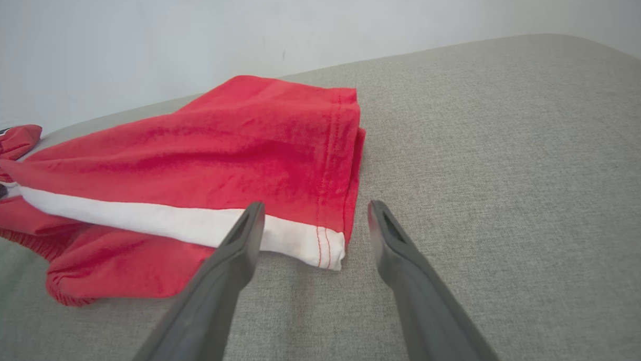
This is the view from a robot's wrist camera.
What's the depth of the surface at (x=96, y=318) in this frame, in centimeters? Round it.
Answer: 16 cm
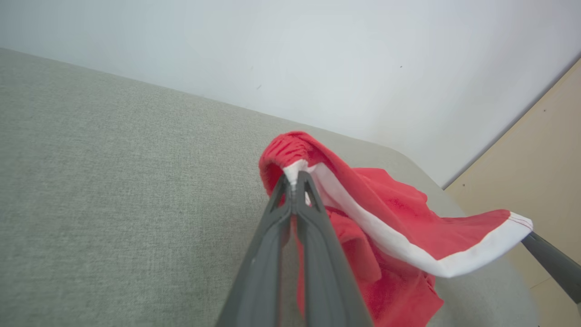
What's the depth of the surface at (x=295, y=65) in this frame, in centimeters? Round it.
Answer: 54 cm
